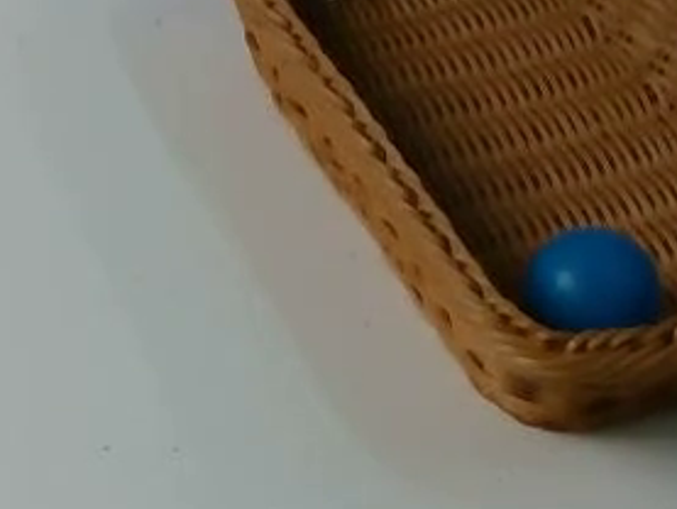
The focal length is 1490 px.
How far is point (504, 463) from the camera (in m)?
0.490
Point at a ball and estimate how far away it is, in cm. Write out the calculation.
Position in the image: (592, 277)
Opposite edges: (526, 280), (658, 280)
Size in pixels = 658 − 526 = 132 px
Physical size ≈ 4.2 cm
Distance from the camera = focal length × physical size / size in pixels = 1490 × 4.2 / 132 = 47.4 cm
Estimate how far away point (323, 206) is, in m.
0.576
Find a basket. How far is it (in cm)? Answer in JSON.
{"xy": [372, 184], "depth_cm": 50.3}
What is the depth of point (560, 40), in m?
0.634
